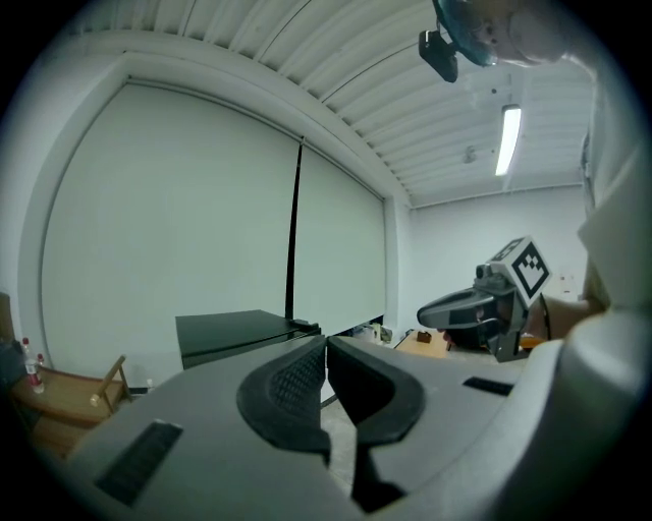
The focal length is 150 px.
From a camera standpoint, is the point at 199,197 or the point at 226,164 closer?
the point at 199,197

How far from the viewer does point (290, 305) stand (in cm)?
120.2

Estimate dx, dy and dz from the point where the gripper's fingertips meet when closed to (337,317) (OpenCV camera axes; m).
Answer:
(0.130, 0.548, 1.458)

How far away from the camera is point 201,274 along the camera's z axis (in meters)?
0.772

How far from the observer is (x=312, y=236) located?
1.388 m

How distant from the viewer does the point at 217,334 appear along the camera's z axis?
35.0 cm

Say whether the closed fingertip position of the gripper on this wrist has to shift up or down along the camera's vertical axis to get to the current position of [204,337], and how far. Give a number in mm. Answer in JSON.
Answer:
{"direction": "down", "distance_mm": 144}

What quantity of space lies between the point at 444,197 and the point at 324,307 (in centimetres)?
319.6

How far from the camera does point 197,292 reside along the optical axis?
74.7 centimetres

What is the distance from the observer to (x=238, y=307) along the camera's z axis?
0.925 m

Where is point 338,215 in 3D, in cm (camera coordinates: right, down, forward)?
(15.8, -51.9, 168.1)

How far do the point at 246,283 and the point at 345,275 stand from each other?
3.472 feet

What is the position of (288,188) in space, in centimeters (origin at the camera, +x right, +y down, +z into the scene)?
(-31.2, -63.4, 125.0)

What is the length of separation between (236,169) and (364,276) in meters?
1.777

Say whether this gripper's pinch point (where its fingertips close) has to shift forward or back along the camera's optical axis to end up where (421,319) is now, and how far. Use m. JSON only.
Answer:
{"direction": "forward", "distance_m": 0.074}

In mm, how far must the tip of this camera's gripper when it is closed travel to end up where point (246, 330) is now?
423

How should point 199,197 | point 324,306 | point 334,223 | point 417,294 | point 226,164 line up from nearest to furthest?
1. point 199,197
2. point 226,164
3. point 324,306
4. point 334,223
5. point 417,294

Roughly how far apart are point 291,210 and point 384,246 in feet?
5.882

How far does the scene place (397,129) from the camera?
1.407 m

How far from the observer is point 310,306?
1326 mm

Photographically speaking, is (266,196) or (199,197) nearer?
(199,197)

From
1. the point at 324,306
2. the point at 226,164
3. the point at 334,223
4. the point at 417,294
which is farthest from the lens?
the point at 417,294

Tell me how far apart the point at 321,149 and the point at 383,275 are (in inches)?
78.64

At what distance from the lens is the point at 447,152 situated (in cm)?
155.5

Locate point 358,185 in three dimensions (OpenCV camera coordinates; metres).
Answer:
(0.474, -1.075, 2.027)

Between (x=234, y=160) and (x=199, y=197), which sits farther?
(x=234, y=160)

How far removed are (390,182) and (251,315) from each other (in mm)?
2694
